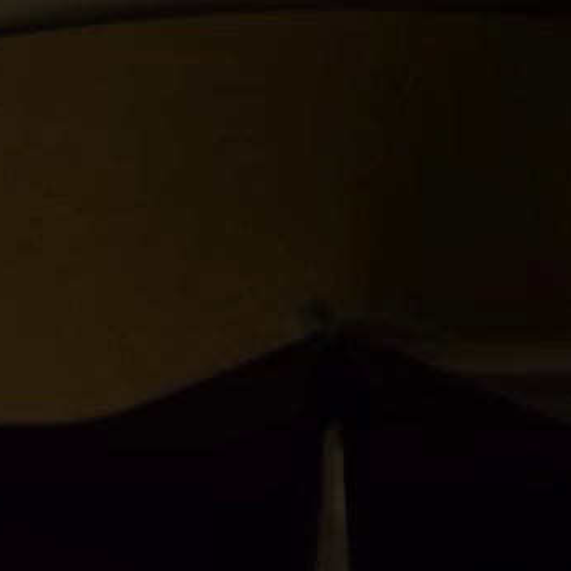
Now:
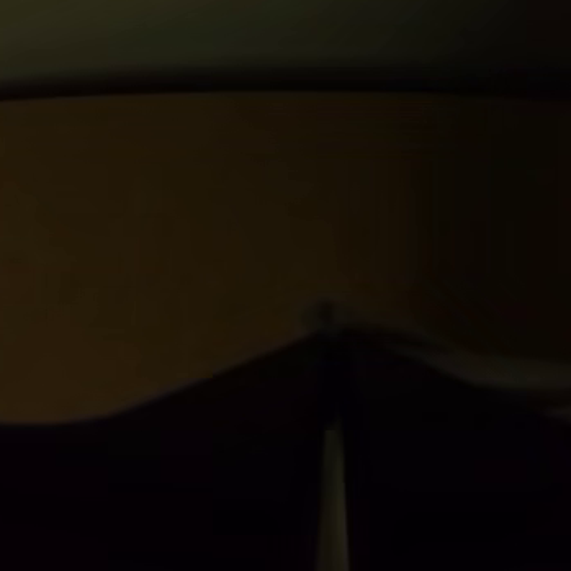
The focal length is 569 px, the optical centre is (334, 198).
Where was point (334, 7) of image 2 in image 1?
out of view
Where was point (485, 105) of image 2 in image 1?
[504, 25]
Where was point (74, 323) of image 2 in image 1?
[21, 297]
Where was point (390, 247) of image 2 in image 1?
[398, 192]
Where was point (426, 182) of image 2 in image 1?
[439, 112]
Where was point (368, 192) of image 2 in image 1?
[370, 125]
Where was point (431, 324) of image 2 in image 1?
[452, 285]
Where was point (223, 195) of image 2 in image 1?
[193, 135]
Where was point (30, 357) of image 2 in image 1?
out of view
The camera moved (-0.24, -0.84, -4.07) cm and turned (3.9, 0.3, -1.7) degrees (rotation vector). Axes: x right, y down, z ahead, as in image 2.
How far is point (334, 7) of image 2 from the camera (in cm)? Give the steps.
In image 1: out of view, so can't triangulate
Depth by eye ≈ 22.9 cm
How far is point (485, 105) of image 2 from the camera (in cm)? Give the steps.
In image 1: (504, 25)
Lens distortion: too large to triangulate
Depth by eye ≈ 24.8 cm
